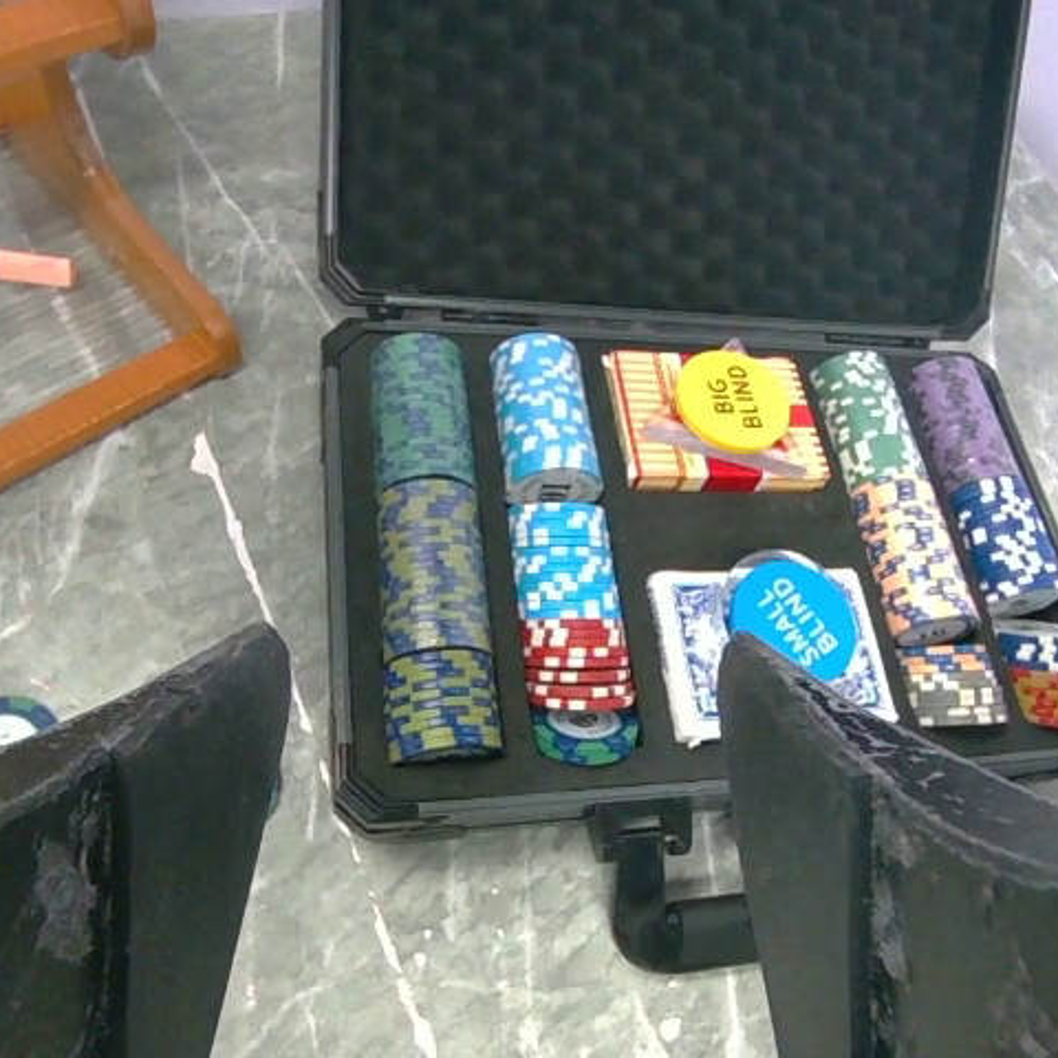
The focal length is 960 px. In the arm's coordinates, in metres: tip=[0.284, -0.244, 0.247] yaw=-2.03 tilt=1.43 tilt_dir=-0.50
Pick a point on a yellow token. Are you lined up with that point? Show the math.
Yellow token: at (726, 395)
Going straight down, the gripper lands at: (357, 902)
Offset right in the image ≈ 0.124 m
Offset up in the image ≈ 0.193 m
Image right, in the arm's axes = (cos(yaw), sin(yaw)) = (cos(-2.03), sin(-2.03)) = (-0.443, -0.896)
Image up, in the arm's axes = (-sin(yaw), cos(yaw)) = (0.896, -0.443)
Move = offset right · image right + offset up · image up = 0.124 · (-0.443, -0.896) + 0.193 · (0.896, -0.443) = (0.118, -0.197) m
Goal = tip + move = (0.284, -0.244) + (0.118, -0.197) = (0.402, -0.441) m
Length of the move = √(0.118² + (-0.197)²) = 0.230 m
Lined up (within 0.02 m)? 0.230 ≥ 0.02, so no
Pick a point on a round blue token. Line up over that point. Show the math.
Round blue token: at (792, 611)
Going straight down, the gripper lands at: (357, 902)
Offset right in the image ≈ 0.144 m
Offset up in the image ≈ 0.098 m
Image right, in the arm's axes = (cos(yaw), sin(yaw)) = (cos(-2.03), sin(-2.03)) = (-0.443, -0.896)
Image up, in the arm's axes = (-sin(yaw), cos(yaw)) = (0.896, -0.443)
Move = offset right · image right + offset up · image up = 0.144 · (-0.443, -0.896) + 0.098 · (0.896, -0.443) = (0.024, -0.172) m
Goal = tip + move = (0.284, -0.244) + (0.024, -0.172) = (0.308, -0.416) m
Length of the move = √(0.024² + (-0.172)²) = 0.174 m
Lined up before the move (within 0.02 m)? 0.174 ≥ 0.02, so no
